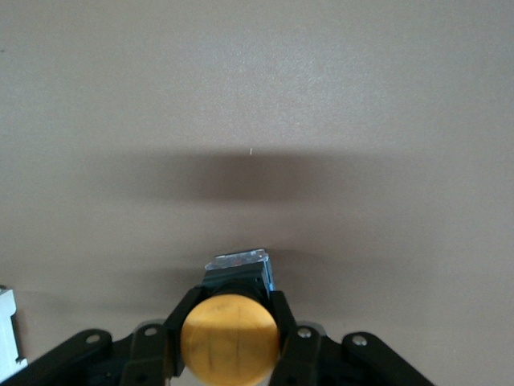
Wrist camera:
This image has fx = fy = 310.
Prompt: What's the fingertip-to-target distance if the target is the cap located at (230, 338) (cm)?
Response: 4.5

